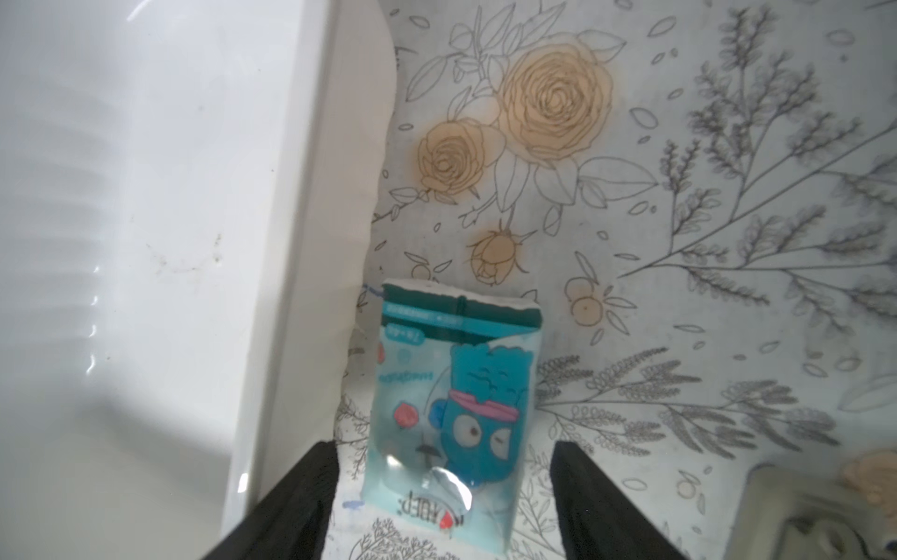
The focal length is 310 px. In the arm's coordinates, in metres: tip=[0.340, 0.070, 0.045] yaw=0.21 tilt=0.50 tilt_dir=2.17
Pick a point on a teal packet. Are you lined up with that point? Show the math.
Teal packet: at (451, 388)
Going straight down, the gripper lands at: (447, 455)
Error right in the picture ≈ 0.001 m
Error up in the picture ≈ 0.019 m
Picture right, in the arm's axes = (cos(yaw), sin(yaw)) = (cos(0.21), sin(0.21)) = (0.978, 0.208)
Picture up, in the arm's axes = (-sin(yaw), cos(yaw)) = (-0.208, 0.978)
Move = error right × picture right + error up × picture up = 0.001 × (0.978, 0.208) + 0.019 × (-0.208, 0.978) = (-0.003, 0.019) m
Target = tip + move = (0.340, 0.070) + (-0.003, 0.019) = (0.337, 0.089) m
Distance to move = √((-0.003)² + 0.019²) = 0.019 m
Lined up (within 0.02 m)? 0.019 < 0.02, so yes
